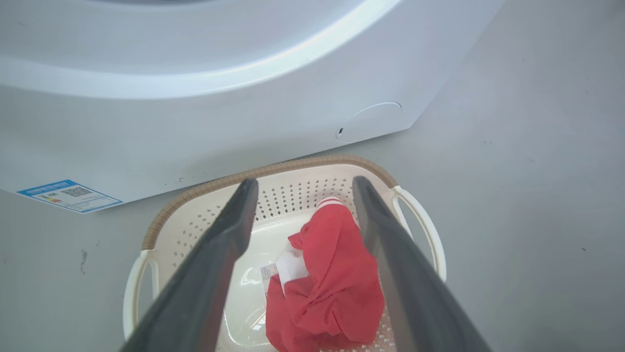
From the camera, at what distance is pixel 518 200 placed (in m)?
0.445

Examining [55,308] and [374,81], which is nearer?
[374,81]

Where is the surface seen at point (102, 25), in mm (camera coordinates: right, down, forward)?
(-163, -114, 182)

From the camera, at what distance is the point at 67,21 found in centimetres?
17.2

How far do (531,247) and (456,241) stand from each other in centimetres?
13.5

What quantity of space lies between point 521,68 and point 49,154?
0.927m

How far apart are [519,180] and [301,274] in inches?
17.82

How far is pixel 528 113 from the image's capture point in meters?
0.531

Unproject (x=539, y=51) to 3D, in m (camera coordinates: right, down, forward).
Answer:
(0.616, -0.323, 0.622)

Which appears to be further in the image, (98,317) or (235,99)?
(98,317)

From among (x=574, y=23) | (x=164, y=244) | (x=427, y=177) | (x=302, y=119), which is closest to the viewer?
(x=164, y=244)

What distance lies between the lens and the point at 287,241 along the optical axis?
1.320 ft

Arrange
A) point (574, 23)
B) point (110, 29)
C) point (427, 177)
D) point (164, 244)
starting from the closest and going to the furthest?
point (110, 29), point (164, 244), point (427, 177), point (574, 23)

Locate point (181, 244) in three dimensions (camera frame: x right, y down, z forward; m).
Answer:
(-0.150, 0.085, 0.282)

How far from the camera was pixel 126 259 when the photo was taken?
400 millimetres

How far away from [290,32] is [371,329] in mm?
339

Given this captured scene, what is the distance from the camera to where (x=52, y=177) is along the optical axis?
11.79 inches

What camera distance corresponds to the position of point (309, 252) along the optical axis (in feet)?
1.060

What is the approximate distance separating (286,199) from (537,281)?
438mm

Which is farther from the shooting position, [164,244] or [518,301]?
[518,301]

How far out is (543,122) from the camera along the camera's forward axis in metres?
0.519

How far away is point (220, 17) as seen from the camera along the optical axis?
0.202 m

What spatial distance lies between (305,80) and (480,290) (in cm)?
42.0
